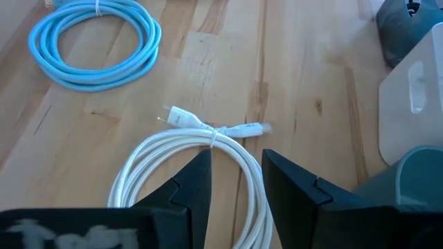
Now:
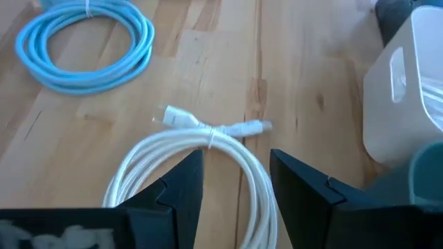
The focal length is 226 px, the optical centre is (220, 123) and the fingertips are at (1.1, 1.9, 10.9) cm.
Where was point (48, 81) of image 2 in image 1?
[58, 78]
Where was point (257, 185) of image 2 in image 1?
[254, 183]
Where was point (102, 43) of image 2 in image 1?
[110, 42]
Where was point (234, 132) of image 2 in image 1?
[235, 133]
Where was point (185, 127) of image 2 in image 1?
[189, 127]
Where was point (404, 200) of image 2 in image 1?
[389, 200]
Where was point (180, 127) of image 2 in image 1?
[183, 127]
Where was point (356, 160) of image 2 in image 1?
[349, 162]
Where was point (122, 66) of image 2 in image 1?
[129, 65]
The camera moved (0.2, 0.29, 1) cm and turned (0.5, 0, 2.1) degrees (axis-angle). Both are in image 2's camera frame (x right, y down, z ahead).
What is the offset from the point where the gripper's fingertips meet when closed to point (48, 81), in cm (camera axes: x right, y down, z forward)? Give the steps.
Same point in image 1: (58, 78)
Lens distortion: small
With the camera's turn undone = (58, 78) rotated by (-0.5, 0, -2.1) degrees = (57, 86)
Shift in x = 57 - 48 = 9 px, too small to triangulate
Depth by eye ≈ 23.3 cm
Right of the camera ≈ -18.0 cm
Down from the camera ≈ -4.4 cm
Offset = (right, down, depth) - fingertips = (-18.0, -4.4, 23.3) - (1.1, 1.9, 10.9) = (-19.1, -6.3, 12.4) cm
Would the fingertips close on that exact spot? no
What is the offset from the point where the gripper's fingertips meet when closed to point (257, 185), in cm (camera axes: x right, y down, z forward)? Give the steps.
Same point in image 1: (254, 183)
Lens distortion: small
With the camera's turn undone = (254, 183) rotated by (-0.5, 0, -2.1) degrees = (256, 184)
Shift in x = 256 - 257 = -1 px, too small to triangulate
Depth by eye ≈ 18.9 cm
Right of the camera = (x - centre x) · depth / focal length = (257 - 220) · 18.9 / 226 = 3.1 cm
Down from the camera = (y - centre y) · depth / focal length = (185 - 123) · 18.9 / 226 = 5.2 cm
Offset = (right, down, depth) - fingertips = (3.1, 5.2, 18.9) - (1.1, 1.9, 10.9) = (2.0, 3.3, 8.0) cm
Would the fingertips close on that exact spot? no
